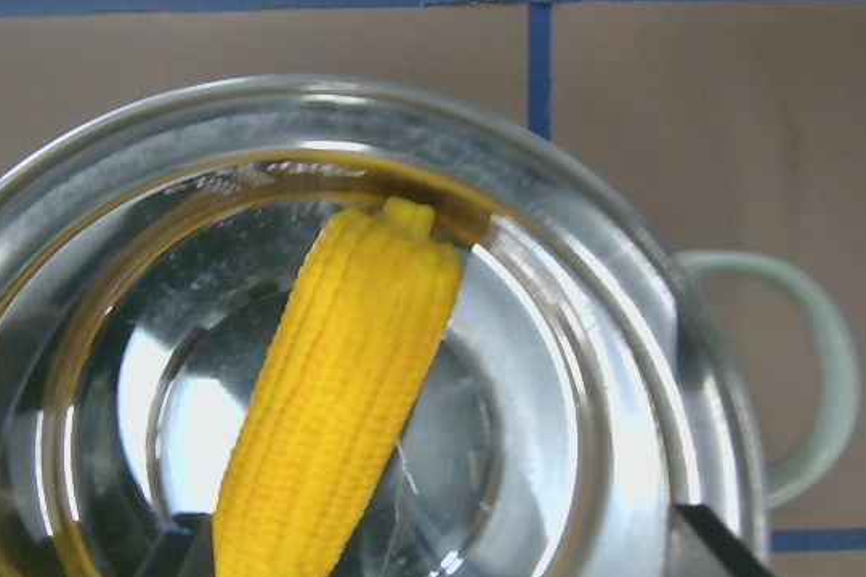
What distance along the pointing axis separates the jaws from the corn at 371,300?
Roughly 6.0 centimeters

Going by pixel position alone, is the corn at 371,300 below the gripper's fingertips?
No

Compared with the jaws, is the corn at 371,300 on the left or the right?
Left

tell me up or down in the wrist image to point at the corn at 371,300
Up

